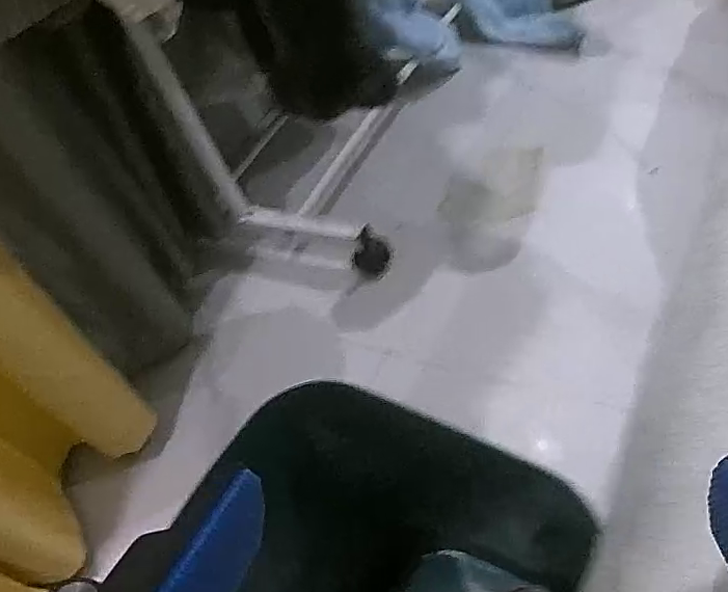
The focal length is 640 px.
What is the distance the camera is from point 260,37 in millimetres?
508

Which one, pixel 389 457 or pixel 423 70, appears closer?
pixel 389 457

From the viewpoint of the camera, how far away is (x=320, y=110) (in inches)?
20.99

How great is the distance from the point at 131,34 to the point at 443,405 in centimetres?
53.6

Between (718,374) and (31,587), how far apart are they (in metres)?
0.78

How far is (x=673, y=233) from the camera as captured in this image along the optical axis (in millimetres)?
696

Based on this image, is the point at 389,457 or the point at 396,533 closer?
the point at 389,457

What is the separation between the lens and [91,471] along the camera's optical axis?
773mm

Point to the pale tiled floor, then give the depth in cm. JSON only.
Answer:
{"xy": [591, 169], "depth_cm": 80.2}

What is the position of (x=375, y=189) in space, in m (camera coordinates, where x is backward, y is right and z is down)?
(-0.915, 0.015, -0.153)

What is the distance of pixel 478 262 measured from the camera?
77.0cm

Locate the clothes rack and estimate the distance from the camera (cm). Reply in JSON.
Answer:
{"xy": [299, 225], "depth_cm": 81.9}

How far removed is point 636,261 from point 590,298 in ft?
0.25

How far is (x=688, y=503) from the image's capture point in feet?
0.48

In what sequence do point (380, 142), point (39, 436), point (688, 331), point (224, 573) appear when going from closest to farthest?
point (224, 573)
point (688, 331)
point (39, 436)
point (380, 142)

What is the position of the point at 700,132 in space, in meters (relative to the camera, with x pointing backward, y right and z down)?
(-0.782, 0.463, -0.232)

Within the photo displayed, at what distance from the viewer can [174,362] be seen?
2.746ft

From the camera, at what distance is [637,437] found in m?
0.21

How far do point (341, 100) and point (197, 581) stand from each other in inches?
18.76

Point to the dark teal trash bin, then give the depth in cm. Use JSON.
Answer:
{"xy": [321, 450], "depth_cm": 40.7}
